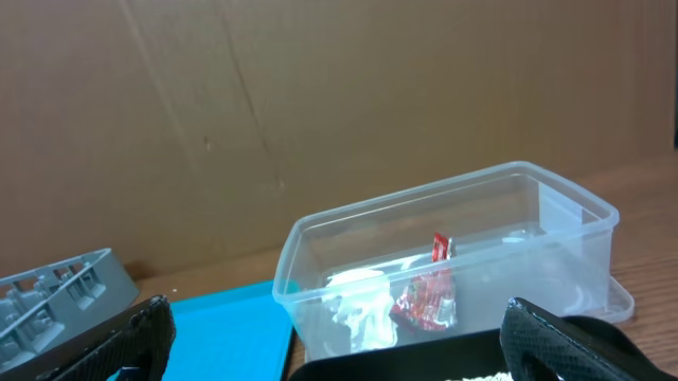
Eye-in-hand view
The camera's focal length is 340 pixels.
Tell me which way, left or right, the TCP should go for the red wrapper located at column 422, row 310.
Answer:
Easy: right.
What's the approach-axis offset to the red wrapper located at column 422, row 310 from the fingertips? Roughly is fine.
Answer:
Roughly 17 cm ahead of the tips.
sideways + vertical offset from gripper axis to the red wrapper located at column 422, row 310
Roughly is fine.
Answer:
It's 8 cm to the right and 16 cm down.
